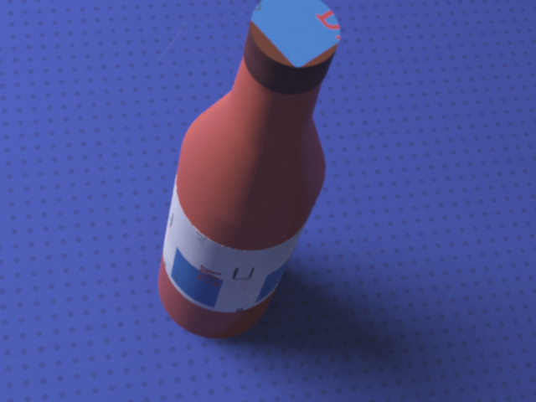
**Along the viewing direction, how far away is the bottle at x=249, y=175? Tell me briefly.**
39 cm or so.

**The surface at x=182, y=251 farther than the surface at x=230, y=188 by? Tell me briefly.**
Around 6 cm, I think.

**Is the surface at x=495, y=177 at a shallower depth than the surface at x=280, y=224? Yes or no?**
no

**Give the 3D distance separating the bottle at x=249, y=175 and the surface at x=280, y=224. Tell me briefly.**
Straight line: 3 cm.

